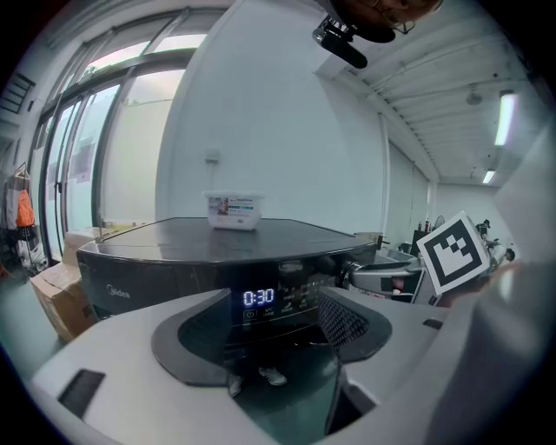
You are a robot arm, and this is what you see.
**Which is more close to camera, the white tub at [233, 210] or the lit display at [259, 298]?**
lit display

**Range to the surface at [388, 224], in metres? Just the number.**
1.54

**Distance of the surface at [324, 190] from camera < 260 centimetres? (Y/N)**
Y.

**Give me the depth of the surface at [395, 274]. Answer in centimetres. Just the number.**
13

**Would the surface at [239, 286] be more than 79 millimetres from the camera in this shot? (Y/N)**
Y.

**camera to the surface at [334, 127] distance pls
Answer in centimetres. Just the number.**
104

